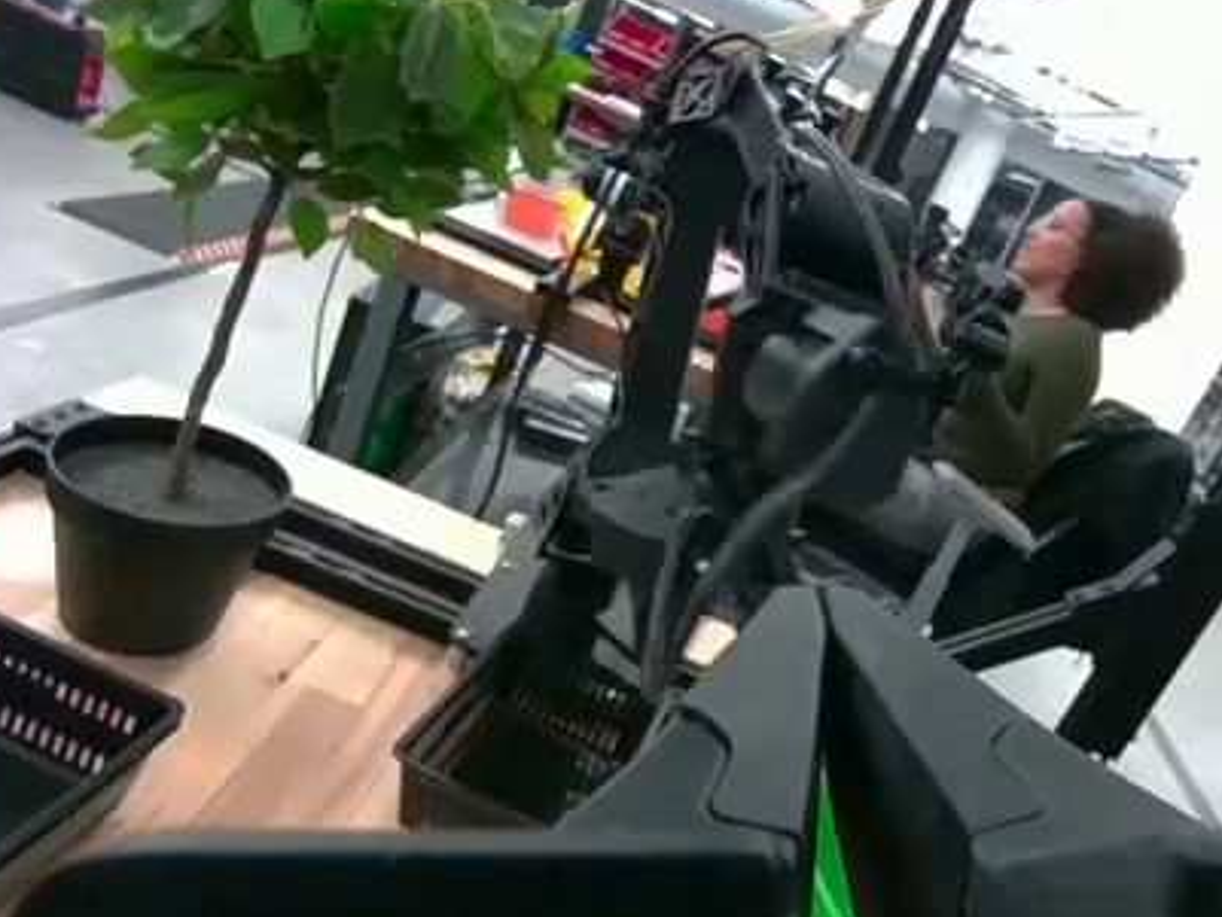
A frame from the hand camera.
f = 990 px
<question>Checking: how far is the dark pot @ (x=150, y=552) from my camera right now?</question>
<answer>The dark pot @ (x=150, y=552) sits about 49.7 cm away.</answer>
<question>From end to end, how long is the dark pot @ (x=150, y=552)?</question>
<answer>It comes to about 14.0 cm.</answer>
